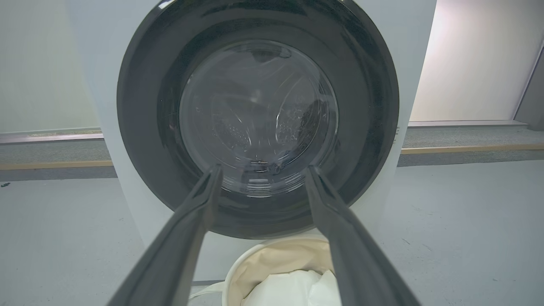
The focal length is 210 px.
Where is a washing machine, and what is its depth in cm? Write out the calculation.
Pixel: (263, 87)
Edge pixels: (105, 140), (402, 140)
Apparent span = 402 - 105 = 297 px
Actual span: about 58.2 cm
Depth = focal length * actual span / apparent span = 210 * 58.2 / 297 = 41.2 cm
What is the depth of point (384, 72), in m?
0.33
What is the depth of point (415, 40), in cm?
34.7
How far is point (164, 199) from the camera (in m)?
0.41
